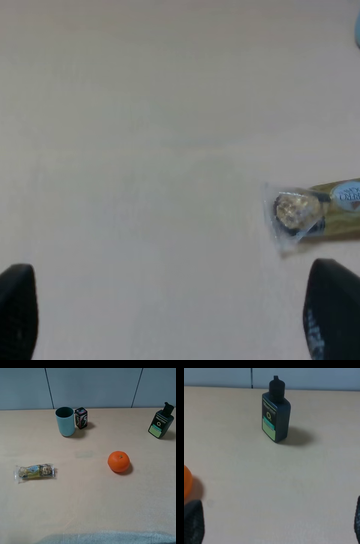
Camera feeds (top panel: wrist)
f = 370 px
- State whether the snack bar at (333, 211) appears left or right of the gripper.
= right
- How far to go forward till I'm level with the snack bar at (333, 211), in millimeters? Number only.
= 217
